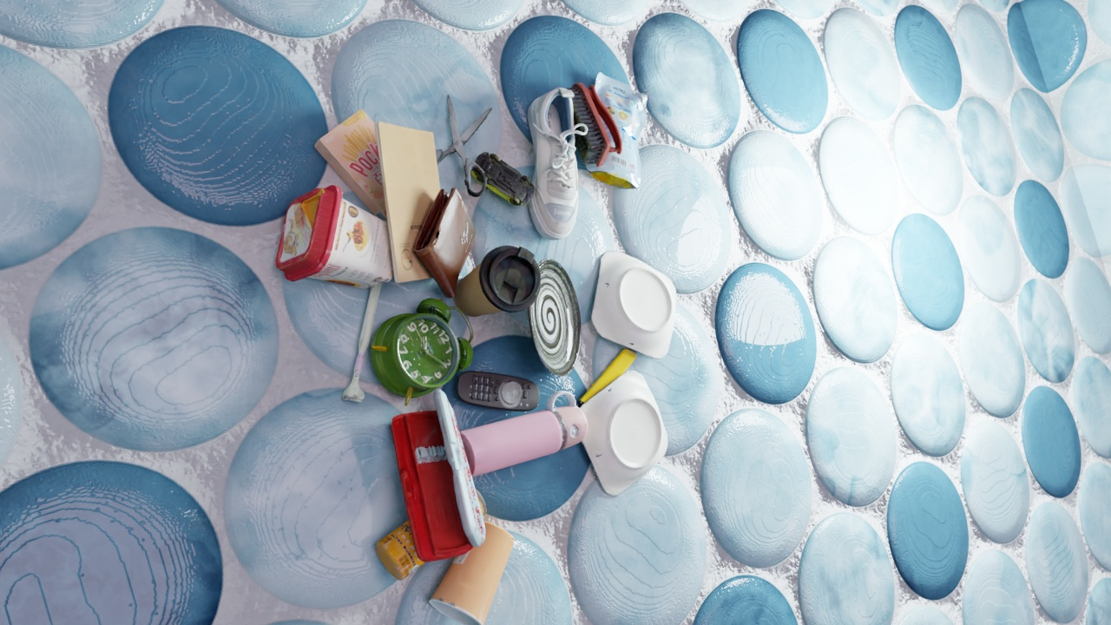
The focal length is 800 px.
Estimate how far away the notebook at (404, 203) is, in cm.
108.7
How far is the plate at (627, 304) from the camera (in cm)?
131.5
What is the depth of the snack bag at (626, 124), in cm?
136.5
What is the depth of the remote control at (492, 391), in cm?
115.7
